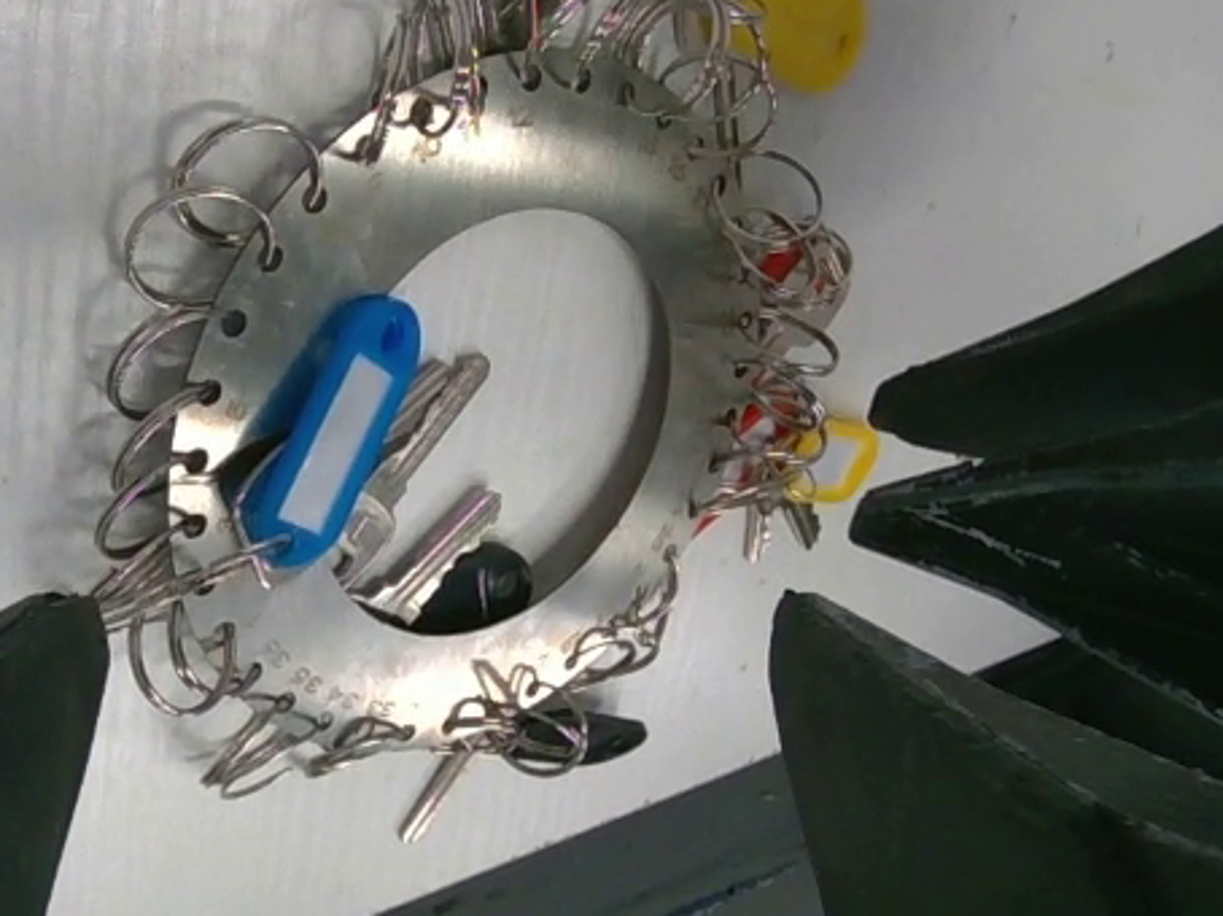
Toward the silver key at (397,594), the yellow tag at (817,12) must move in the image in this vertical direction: down.
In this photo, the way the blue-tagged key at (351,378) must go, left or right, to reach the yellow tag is right.
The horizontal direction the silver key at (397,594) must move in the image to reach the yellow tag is right.
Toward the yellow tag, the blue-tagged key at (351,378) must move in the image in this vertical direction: up.
